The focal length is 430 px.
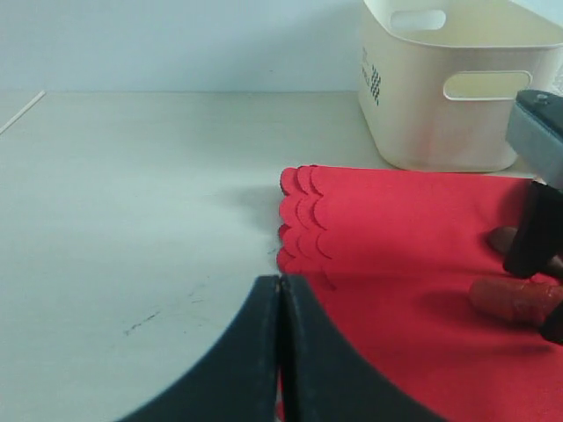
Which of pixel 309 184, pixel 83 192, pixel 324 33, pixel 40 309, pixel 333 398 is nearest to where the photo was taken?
pixel 333 398

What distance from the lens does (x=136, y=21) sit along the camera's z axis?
606 mm

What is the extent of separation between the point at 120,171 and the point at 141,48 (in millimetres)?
233

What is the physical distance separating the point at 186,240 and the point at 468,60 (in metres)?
0.299

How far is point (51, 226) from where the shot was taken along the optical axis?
41.1 centimetres

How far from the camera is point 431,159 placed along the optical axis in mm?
463

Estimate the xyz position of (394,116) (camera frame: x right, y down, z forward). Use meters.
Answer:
(0.121, -0.079, 0.458)

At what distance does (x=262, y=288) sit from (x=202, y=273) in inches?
10.42

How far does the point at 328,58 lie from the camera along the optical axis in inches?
25.03

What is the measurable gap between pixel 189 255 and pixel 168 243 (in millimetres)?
27

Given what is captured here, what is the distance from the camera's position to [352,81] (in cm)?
65.6

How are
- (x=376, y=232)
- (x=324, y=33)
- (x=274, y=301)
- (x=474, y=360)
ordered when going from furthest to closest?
(x=324, y=33), (x=376, y=232), (x=474, y=360), (x=274, y=301)

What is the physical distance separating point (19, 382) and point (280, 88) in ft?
1.646

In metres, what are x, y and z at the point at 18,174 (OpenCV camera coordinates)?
(-0.287, -0.019, 0.482)

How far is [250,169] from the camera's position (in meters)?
0.489

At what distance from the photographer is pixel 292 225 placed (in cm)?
39.4

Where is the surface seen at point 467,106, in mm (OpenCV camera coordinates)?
(181, -82, 421)

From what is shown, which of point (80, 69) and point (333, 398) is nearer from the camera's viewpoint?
point (333, 398)

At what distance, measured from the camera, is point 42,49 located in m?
0.629

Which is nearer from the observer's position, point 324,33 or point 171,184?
point 171,184

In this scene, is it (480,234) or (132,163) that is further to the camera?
(132,163)

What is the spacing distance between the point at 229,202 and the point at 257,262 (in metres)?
0.091

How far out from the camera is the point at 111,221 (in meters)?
0.415
